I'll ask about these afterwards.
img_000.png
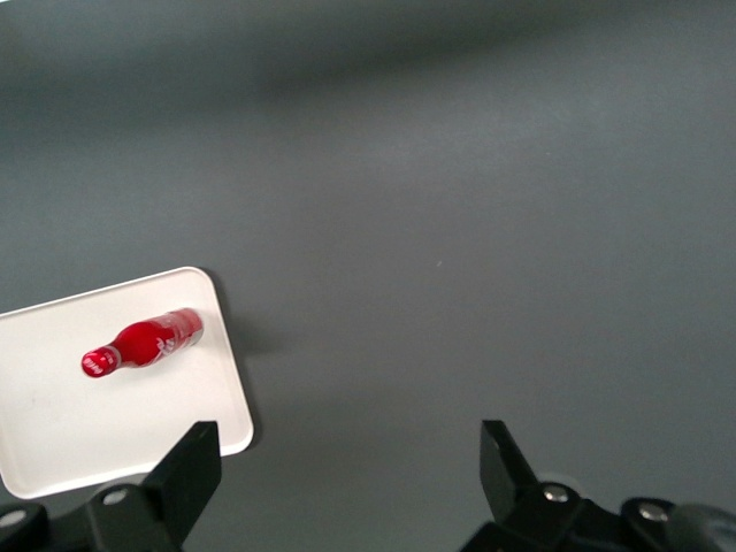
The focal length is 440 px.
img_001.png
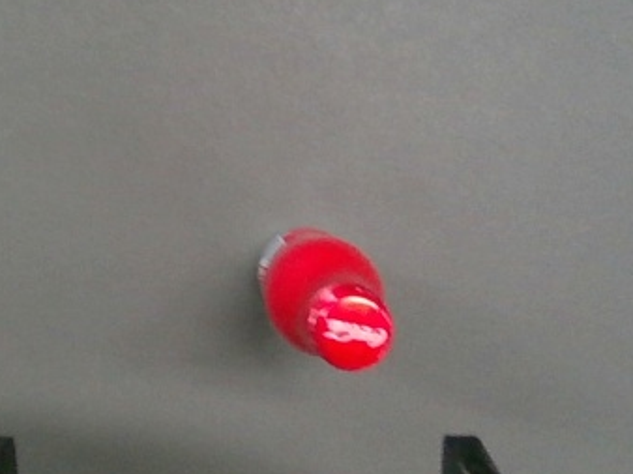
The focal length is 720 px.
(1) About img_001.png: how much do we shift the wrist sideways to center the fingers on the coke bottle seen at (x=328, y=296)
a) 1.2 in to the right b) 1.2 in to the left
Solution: a) 1.2 in to the right
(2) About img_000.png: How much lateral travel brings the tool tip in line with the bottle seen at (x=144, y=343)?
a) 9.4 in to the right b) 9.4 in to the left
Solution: b) 9.4 in to the left
